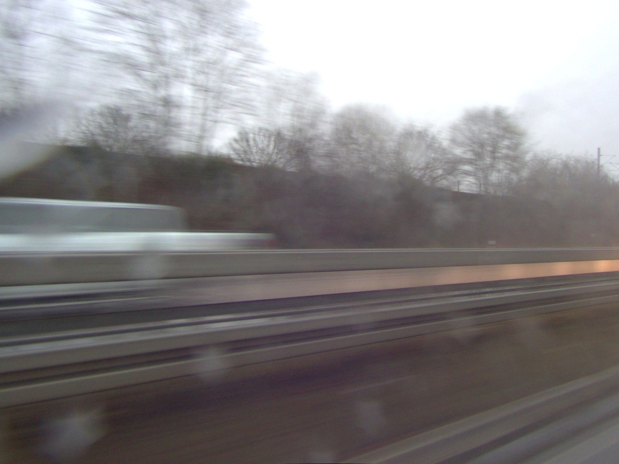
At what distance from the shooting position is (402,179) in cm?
2797

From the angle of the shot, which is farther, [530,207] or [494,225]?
[530,207]

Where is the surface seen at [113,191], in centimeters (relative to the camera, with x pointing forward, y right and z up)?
(2045, -1018, 199)

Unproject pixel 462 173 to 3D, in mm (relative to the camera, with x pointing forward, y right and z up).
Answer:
(31805, 13034, 4778)

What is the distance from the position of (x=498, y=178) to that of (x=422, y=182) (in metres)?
9.66

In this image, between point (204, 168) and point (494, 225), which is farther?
point (494, 225)

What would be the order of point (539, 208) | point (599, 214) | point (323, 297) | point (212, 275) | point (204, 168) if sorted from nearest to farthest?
point (212, 275)
point (323, 297)
point (599, 214)
point (204, 168)
point (539, 208)

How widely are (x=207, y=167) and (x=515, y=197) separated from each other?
25.8m

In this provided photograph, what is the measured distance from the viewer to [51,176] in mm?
17204

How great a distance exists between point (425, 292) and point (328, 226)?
821 inches

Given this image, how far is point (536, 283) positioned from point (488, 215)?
2807 cm

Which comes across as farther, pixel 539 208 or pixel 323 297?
pixel 539 208

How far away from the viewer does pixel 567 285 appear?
5196mm

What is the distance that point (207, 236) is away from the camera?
21.8ft

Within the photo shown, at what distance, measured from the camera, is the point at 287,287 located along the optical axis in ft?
11.7

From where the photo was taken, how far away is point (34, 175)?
2004 cm

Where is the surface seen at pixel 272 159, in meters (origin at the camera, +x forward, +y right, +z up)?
(26.44, -2.50, 4.77)

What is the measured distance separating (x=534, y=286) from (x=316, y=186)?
2279 cm

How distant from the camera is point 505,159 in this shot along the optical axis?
30872mm

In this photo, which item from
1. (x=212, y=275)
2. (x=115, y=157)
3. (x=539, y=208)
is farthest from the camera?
(x=539, y=208)

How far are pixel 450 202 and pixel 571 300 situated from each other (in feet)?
90.6

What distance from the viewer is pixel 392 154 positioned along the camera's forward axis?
28.0 meters

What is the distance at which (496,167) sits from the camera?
3594 centimetres
